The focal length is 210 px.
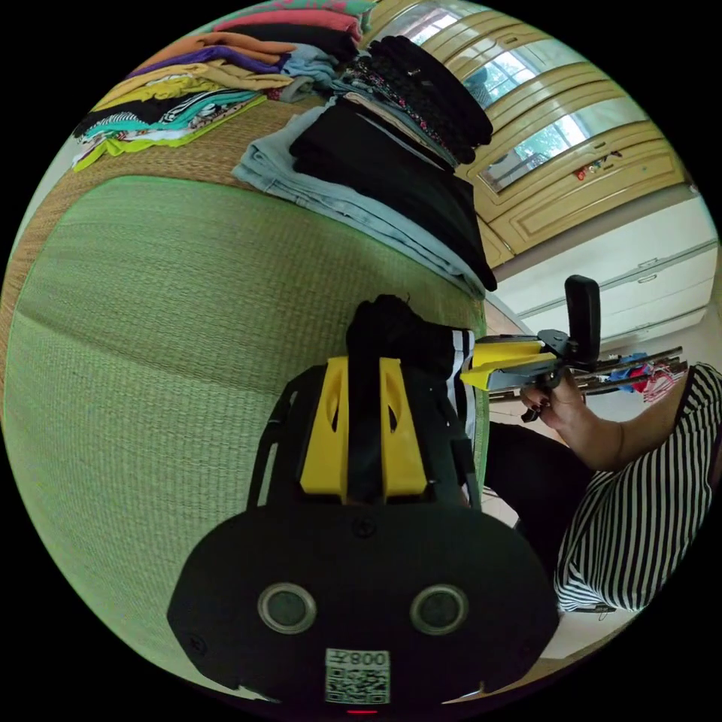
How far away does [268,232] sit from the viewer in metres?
0.17

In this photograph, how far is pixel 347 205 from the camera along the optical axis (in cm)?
19.6

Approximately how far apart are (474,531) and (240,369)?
0.16 meters

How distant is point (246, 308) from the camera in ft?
0.50

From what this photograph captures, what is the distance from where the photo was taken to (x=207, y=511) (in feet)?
0.36

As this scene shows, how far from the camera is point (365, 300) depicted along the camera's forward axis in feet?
0.67

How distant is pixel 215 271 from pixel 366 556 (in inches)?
8.17

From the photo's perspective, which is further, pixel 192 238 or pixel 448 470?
pixel 192 238

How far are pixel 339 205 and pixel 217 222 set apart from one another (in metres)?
0.13

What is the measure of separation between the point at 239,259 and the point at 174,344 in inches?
3.56

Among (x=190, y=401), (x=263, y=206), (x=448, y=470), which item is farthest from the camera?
(x=263, y=206)

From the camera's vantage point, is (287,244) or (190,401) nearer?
(190,401)

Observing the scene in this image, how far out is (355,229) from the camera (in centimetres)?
22.1

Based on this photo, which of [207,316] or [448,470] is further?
[207,316]

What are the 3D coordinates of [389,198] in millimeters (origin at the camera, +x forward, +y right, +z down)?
(188, 30, -189)

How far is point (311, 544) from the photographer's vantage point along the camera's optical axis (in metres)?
0.04

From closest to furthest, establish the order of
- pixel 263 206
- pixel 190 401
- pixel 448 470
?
pixel 448 470 → pixel 190 401 → pixel 263 206

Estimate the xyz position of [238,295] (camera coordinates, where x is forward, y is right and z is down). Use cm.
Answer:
(15.0, -10.3, -6.0)

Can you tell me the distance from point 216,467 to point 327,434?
112 mm

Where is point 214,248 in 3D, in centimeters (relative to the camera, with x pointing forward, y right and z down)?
(14.3, -13.3, -10.8)

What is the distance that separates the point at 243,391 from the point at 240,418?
20mm

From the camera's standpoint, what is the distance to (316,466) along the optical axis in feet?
0.22

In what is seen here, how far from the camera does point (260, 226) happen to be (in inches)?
6.57
